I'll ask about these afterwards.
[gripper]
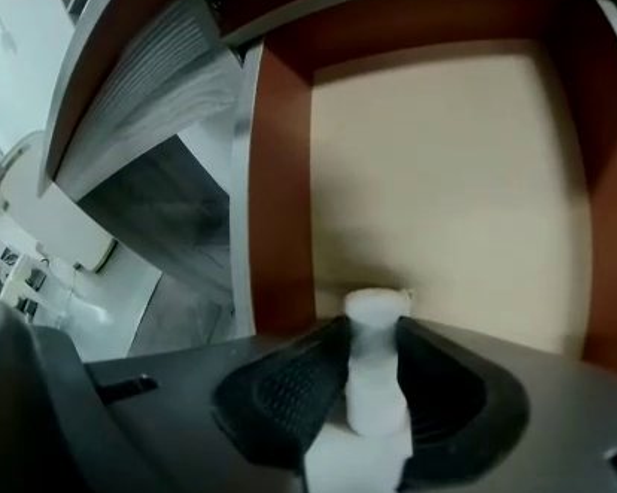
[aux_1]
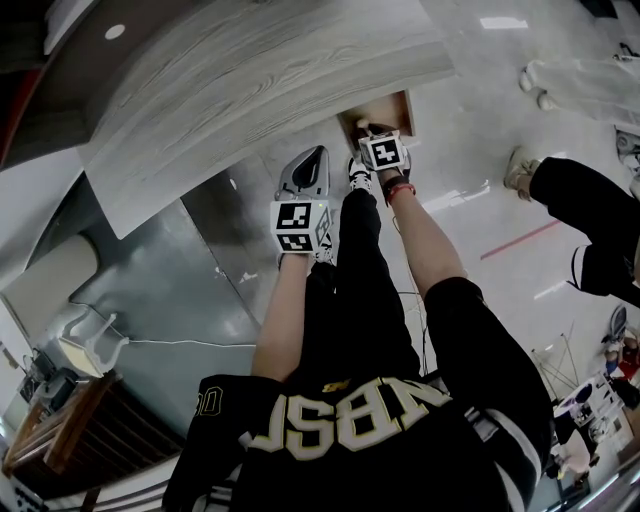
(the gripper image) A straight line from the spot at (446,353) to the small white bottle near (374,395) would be 7.0 centimetres long.
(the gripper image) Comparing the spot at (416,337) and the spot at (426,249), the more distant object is the spot at (426,249).
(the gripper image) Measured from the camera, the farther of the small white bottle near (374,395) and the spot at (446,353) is the small white bottle near (374,395).
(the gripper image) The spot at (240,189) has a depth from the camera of 10.6 centimetres.
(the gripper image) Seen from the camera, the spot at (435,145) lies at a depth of 10.6 centimetres.
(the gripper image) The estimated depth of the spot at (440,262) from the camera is 11.1 centimetres.
